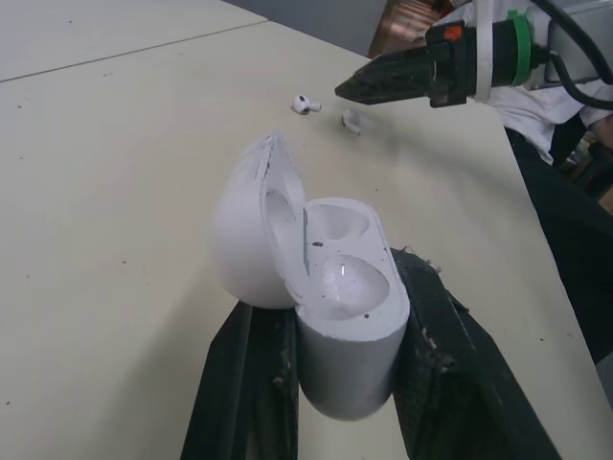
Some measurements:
In the real scene, the surface at (163, 300) and the case near (351, 326) are separated by 0.114 m, point to point.
Of the case near (351, 326) and the surface at (125, 348), the more distant from the viewpoint is the surface at (125, 348).
Checking the surface at (414, 52) against the surface at (524, 326), the farther from the camera turns out to be the surface at (414, 52).
Of the surface at (524, 27) and the surface at (163, 300), the camera is farther from the surface at (524, 27).
